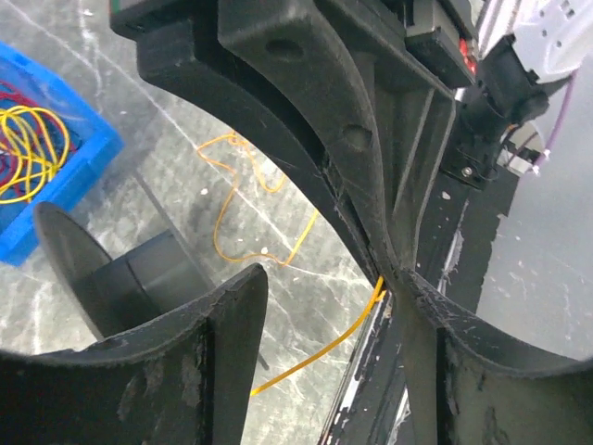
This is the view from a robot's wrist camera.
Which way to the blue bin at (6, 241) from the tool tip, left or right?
left
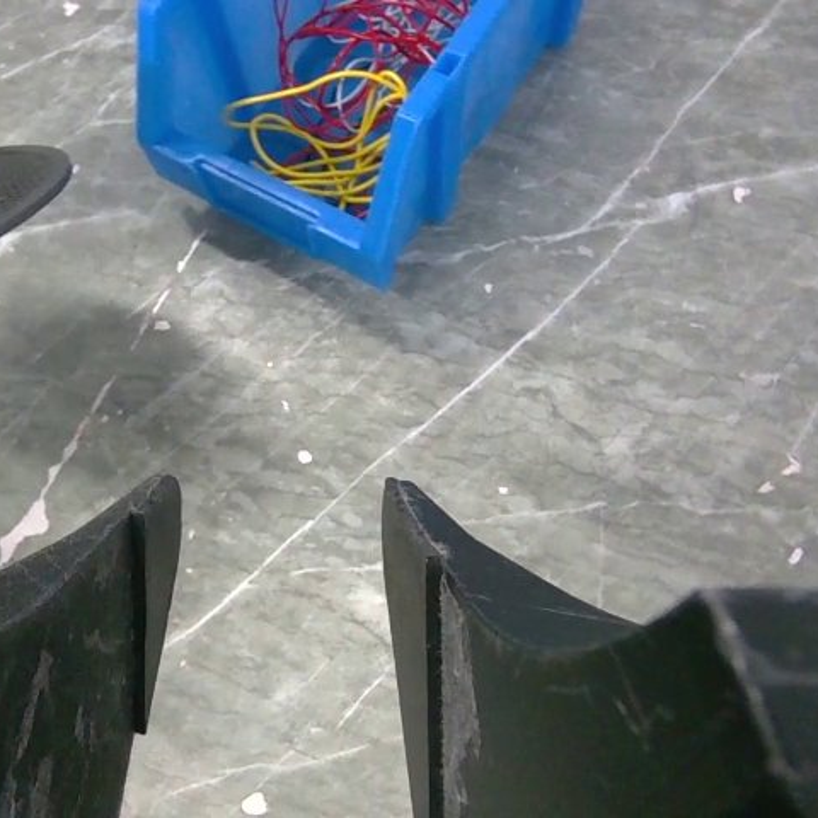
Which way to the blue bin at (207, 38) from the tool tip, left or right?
left
